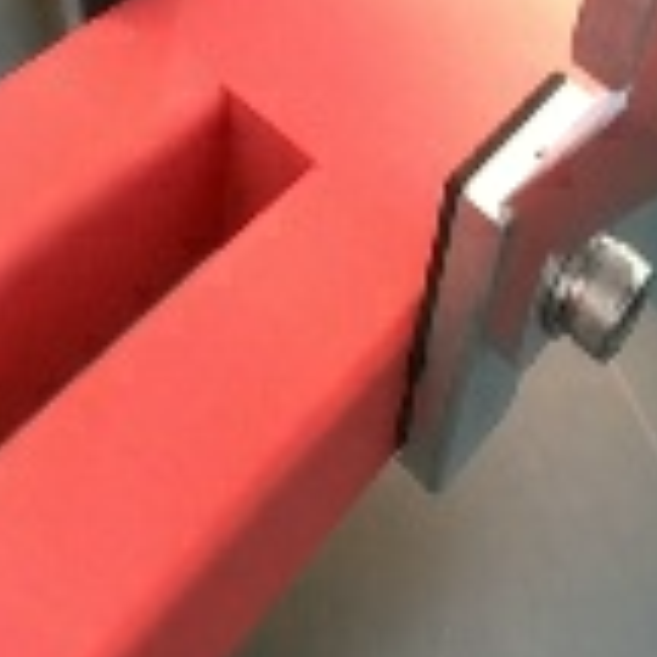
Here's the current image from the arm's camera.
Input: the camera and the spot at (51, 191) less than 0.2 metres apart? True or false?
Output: True
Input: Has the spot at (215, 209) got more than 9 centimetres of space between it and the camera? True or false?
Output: True
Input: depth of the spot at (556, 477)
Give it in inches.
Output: 10.0 inches
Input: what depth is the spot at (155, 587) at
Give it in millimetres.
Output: 101 millimetres
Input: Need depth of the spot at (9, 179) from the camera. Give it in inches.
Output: 5.1 inches
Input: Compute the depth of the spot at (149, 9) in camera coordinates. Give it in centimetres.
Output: 15.4 centimetres
